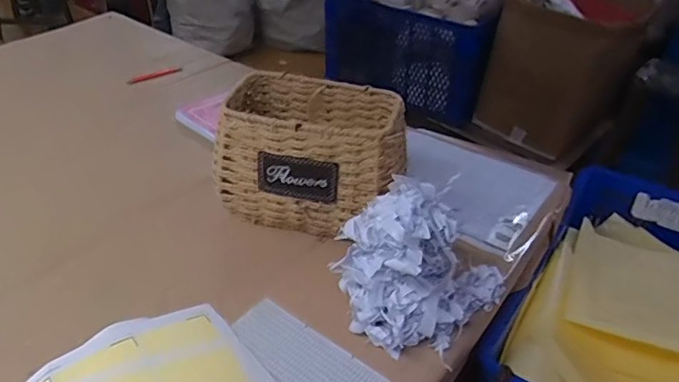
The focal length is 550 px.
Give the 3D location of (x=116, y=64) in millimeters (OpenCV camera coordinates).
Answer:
(-476, -271, 1173)

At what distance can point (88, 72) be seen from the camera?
1151 millimetres

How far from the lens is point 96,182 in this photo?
920mm

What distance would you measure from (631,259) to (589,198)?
198 millimetres

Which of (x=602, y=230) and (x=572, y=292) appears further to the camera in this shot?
(x=602, y=230)

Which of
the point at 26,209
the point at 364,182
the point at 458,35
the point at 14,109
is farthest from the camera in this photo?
the point at 458,35

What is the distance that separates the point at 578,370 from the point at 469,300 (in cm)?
25.3

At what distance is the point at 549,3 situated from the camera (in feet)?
6.75

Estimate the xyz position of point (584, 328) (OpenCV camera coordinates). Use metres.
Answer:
(0.357, 0.201, 0.801)

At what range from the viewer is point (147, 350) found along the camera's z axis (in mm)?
565

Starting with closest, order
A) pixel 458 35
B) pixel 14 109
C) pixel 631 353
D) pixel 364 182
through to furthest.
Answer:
pixel 364 182, pixel 631 353, pixel 14 109, pixel 458 35

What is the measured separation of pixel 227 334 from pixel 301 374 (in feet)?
0.32

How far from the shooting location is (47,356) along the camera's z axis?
60.0cm

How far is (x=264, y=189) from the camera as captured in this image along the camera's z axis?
730mm

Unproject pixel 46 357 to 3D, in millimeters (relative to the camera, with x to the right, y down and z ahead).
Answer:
(-320, 181, 599)

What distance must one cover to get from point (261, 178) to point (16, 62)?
2.621 feet

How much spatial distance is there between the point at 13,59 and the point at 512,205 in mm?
1081

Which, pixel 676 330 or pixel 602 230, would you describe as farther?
pixel 602 230

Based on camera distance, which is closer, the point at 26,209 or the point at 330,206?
the point at 330,206

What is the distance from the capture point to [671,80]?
2156 mm

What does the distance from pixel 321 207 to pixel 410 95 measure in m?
1.89

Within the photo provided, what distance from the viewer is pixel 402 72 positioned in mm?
2465

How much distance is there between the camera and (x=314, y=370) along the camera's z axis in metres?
0.58
